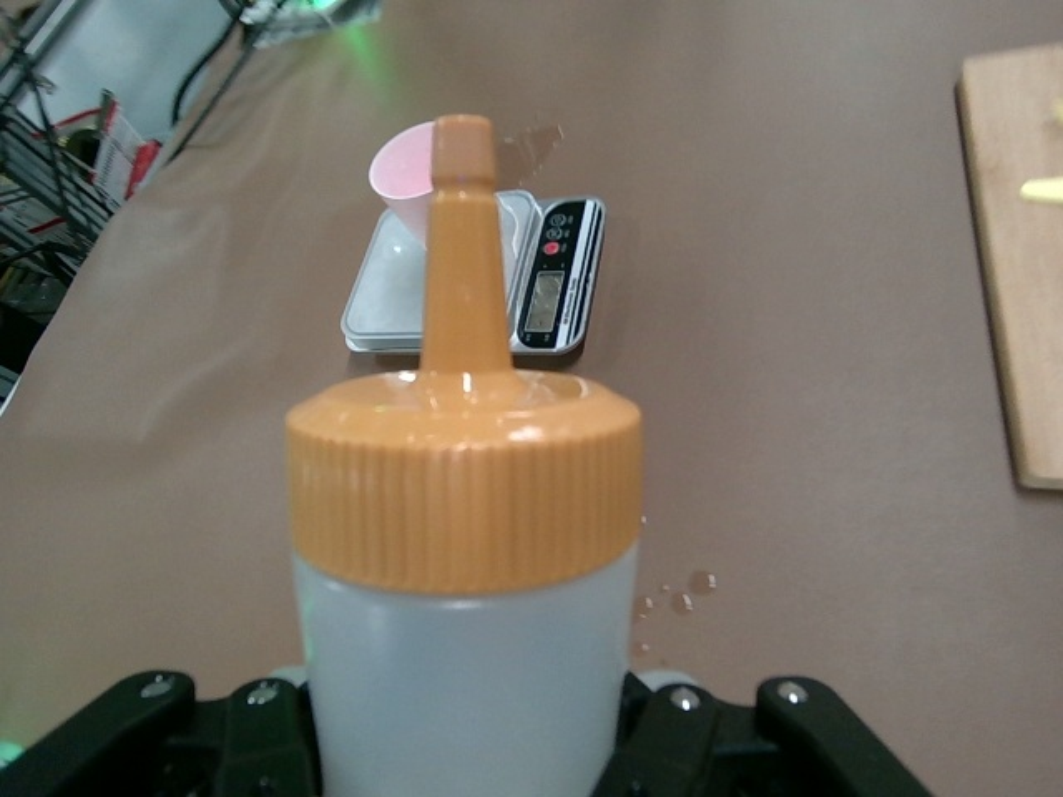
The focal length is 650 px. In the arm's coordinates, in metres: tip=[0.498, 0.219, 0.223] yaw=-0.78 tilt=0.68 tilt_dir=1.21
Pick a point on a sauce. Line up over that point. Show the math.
Sauce: pixel (467, 548)
Spot straight below the gripper: (493, 635)
Error right in the picture: about 0.028 m, after correcting for the viewing angle (in raw pixels, the point is left of the landing spot)
Error up in the picture: about -0.001 m
Picture right, in the arm's axes = (cos(yaw), sin(yaw)) = (cos(-0.78), sin(-0.78)) = (0.711, -0.703)
Picture up, in the arm's axes = (-sin(yaw), cos(yaw)) = (0.703, 0.711)
Move = error right * picture right + error up * picture up = 0.028 * (0.711, -0.703) + (-0.001) * (0.703, 0.711) = (0.019, -0.020) m
Target = tip + move = (0.498, 0.219) + (0.019, -0.020) = (0.517, 0.199) m
Distance to move = sqrt(0.019^2 + (-0.020)^2) = 0.028 m
Already lined up (within 0.02 m)? 0.028 >= 0.02, so no
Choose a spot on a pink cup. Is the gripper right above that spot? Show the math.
Pink cup: pixel (402, 168)
Spot straight below the gripper: (493, 635)
Error right in the picture: about -0.120 m
Error up in the picture: about 0.333 m
Picture right, in the arm's axes = (cos(yaw), sin(yaw)) = (cos(-0.78), sin(-0.78)) = (0.711, -0.703)
Picture up, in the arm's axes = (-sin(yaw), cos(yaw)) = (0.703, 0.711)
Move = error right * picture right + error up * picture up = -0.120 * (0.711, -0.703) + 0.333 * (0.703, 0.711) = (0.149, 0.321) m
Target = tip + move = (0.498, 0.219) + (0.149, 0.321) = (0.647, 0.540) m
Distance to move = sqrt(0.149^2 + 0.321^2) = 0.354 m
Lined up (within 0.02 m)? 0.354 >= 0.02, so no
